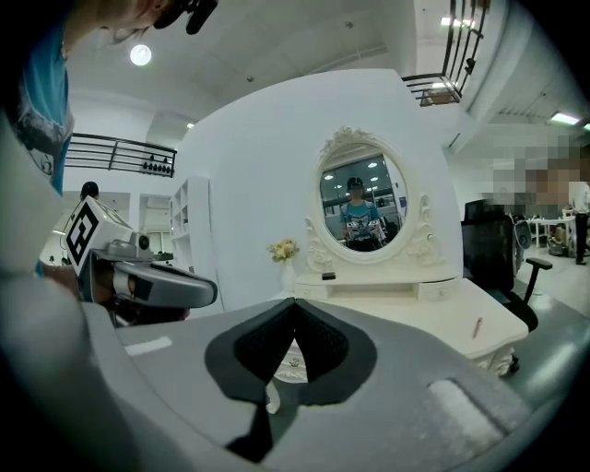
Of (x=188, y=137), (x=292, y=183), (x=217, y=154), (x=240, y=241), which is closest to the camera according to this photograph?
(x=292, y=183)

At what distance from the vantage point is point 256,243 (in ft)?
3.429

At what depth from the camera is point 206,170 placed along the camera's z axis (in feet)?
4.963

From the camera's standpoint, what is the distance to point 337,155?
27.11 inches

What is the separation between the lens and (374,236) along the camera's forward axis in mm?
630

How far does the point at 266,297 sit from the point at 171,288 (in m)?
1.039

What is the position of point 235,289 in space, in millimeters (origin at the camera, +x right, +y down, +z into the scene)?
(-573, 554, 1259)

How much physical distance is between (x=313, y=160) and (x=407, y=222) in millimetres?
593

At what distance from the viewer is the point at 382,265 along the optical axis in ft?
1.907

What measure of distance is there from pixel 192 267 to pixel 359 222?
5.806 ft

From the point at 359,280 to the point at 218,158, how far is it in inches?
68.31

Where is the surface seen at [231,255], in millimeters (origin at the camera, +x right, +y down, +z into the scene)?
(-583, 208, 1239)

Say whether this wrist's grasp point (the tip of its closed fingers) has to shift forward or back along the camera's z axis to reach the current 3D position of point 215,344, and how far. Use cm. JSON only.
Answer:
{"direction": "back", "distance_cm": 6.3}

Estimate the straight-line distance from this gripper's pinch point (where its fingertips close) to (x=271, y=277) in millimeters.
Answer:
925

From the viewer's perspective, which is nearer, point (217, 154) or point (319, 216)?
point (319, 216)

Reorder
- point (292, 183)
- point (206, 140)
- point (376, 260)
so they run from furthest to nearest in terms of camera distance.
point (206, 140) → point (292, 183) → point (376, 260)

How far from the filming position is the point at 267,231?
3.212ft

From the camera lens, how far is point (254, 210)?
1.040m

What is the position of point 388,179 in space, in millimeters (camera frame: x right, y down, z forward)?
(460, -264, 576)

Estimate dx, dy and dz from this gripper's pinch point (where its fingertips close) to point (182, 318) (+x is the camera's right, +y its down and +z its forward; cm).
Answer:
(-12.0, 4.4, 1.2)

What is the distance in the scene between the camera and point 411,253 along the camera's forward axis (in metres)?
0.510

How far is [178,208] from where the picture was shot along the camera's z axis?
5.096 feet

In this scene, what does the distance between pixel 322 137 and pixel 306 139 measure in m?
0.107

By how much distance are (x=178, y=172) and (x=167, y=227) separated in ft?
5.484

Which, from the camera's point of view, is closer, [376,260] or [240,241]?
[376,260]

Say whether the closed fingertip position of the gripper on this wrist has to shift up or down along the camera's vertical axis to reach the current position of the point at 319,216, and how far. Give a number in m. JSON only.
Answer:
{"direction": "up", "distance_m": 0.148}

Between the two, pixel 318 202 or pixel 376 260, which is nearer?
pixel 376 260
